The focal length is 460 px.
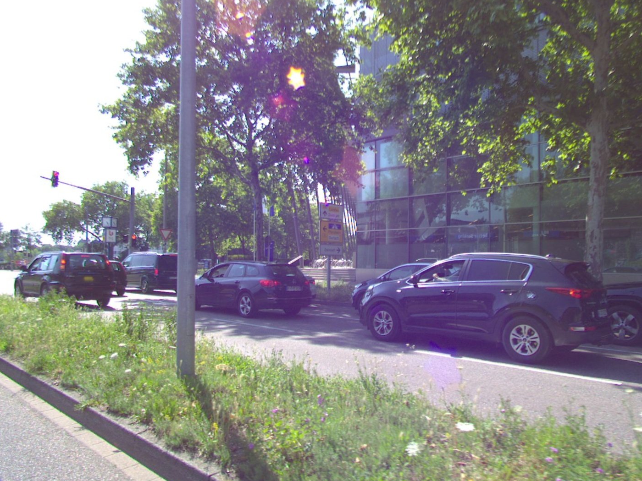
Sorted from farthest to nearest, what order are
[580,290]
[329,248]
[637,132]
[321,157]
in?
[321,157] > [329,248] > [637,132] > [580,290]

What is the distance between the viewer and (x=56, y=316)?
8.60 metres

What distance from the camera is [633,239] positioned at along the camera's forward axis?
19.5m

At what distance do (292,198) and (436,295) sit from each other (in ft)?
60.2

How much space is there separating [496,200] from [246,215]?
33.5 m

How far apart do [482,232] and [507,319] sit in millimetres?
68958

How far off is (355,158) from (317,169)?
101 inches

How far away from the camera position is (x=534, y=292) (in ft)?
21.3

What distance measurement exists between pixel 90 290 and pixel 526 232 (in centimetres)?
6501

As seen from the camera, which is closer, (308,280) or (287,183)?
(308,280)

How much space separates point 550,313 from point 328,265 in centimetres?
3484

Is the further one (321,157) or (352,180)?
(321,157)

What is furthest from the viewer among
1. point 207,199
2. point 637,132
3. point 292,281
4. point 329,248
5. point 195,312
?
point 207,199

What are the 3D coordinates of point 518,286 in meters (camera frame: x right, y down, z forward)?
(2.95, 0.67, 6.67)

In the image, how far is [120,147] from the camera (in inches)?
962

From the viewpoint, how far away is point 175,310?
44.1ft

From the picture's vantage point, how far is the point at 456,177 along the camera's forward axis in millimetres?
18030

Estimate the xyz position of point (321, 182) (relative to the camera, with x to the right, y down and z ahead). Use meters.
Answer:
(0.04, -2.98, 24.03)

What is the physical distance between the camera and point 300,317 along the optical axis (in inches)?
469

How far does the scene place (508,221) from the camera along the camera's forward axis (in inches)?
922

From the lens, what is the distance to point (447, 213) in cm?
3682

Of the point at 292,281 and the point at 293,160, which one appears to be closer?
the point at 292,281

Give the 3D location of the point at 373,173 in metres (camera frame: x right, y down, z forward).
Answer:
(3.50, -4.25, 29.90)
